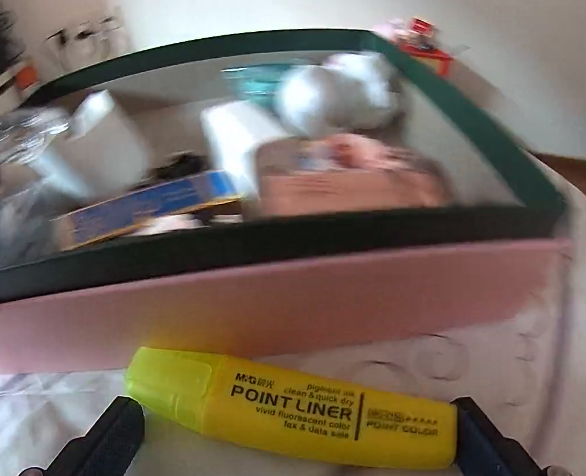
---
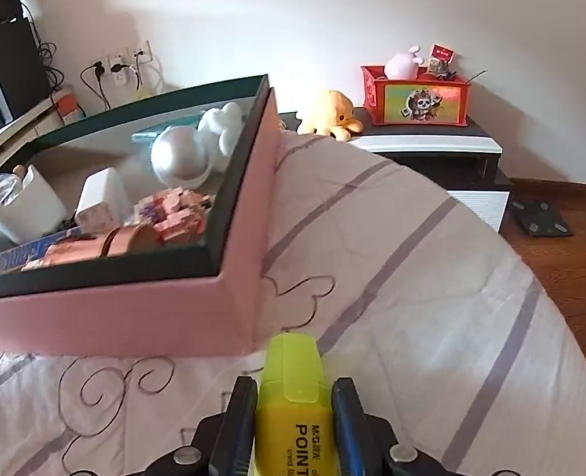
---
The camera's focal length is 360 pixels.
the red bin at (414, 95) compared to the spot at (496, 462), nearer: the spot at (496, 462)
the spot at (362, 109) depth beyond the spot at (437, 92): 189 mm
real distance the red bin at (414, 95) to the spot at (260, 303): 1045 mm
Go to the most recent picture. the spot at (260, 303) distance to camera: 158 mm
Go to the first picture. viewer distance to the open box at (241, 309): 98 mm
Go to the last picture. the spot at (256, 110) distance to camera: 211 mm
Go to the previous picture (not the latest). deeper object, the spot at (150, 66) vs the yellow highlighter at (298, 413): the spot at (150, 66)
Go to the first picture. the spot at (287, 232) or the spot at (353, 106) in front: the spot at (287, 232)
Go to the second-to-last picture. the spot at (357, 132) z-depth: 210 mm
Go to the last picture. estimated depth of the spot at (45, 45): 974 mm
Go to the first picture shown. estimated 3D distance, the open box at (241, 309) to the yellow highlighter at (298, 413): 33 mm
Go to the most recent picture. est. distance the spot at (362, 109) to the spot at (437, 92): 278 mm
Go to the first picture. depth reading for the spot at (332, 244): 88 mm
